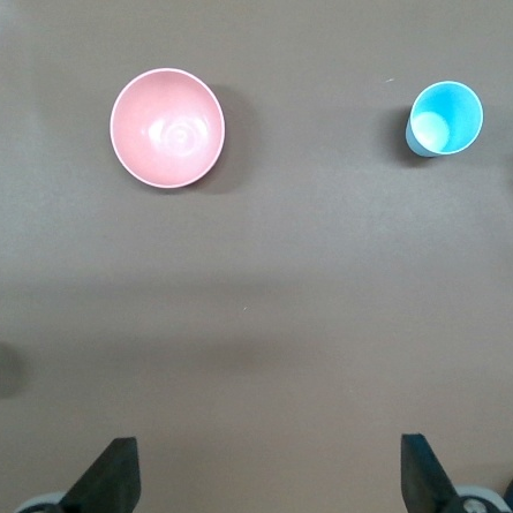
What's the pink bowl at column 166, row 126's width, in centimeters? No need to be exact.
The pink bowl at column 166, row 126: about 13 centimeters.
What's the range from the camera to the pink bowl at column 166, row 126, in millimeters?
The pink bowl at column 166, row 126 sits about 549 millimeters away.
